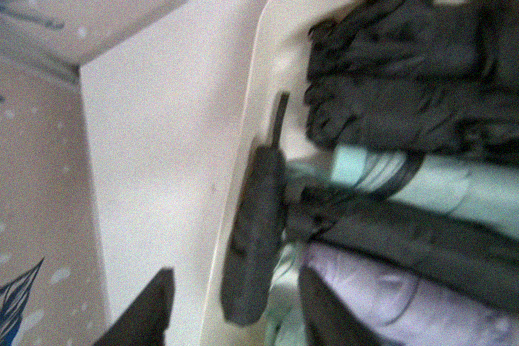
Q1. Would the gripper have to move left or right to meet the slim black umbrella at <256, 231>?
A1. right

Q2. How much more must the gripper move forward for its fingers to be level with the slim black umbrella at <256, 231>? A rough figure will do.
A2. 7 cm

